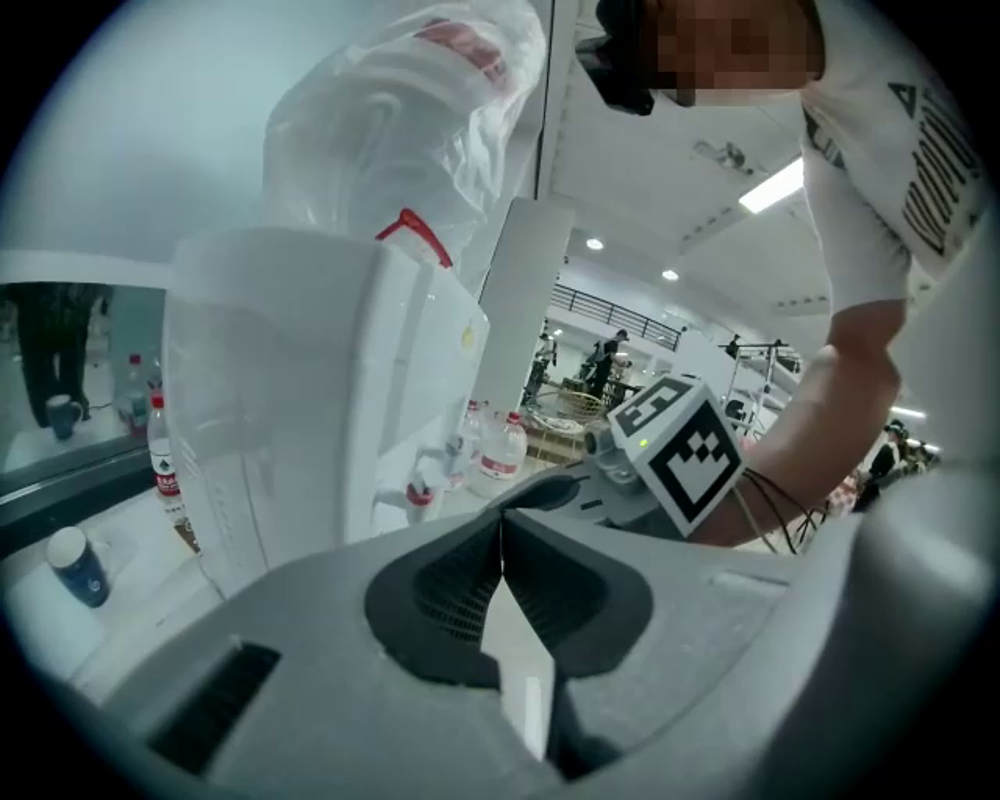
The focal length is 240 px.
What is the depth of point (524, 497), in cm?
18.9
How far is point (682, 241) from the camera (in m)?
2.20
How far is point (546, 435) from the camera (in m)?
2.13
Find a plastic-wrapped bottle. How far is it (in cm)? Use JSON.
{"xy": [505, 442], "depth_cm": 128.4}
